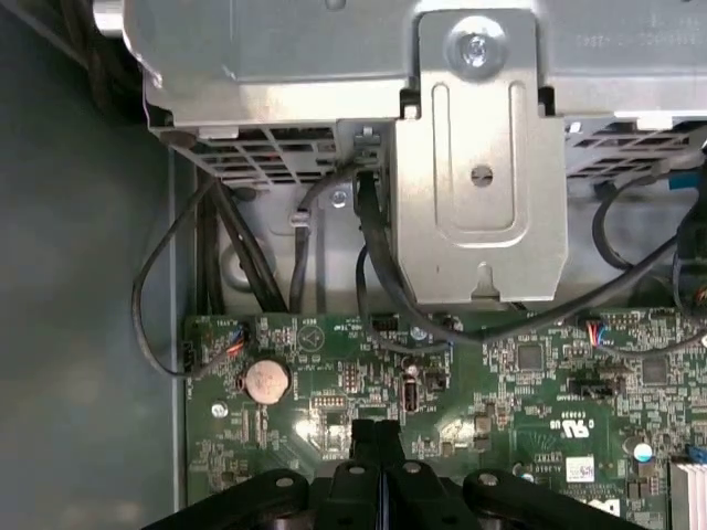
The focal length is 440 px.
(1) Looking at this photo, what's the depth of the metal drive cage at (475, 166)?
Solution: about 12.5 cm
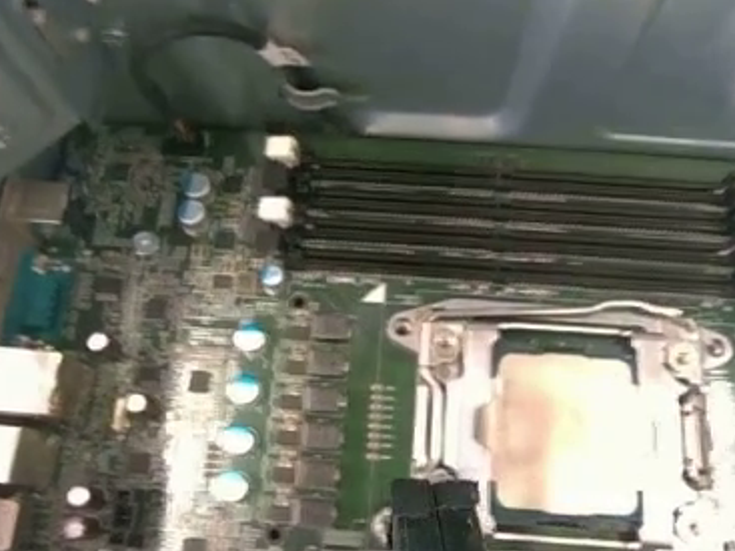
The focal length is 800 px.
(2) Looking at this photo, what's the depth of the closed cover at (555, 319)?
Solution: about 24.0 cm
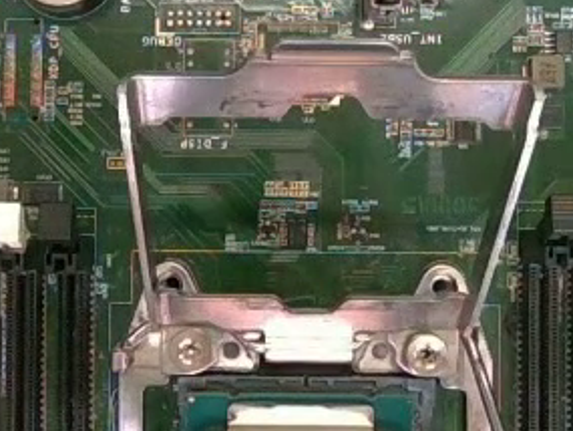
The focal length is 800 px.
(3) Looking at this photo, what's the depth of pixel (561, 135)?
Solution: about 16.6 cm
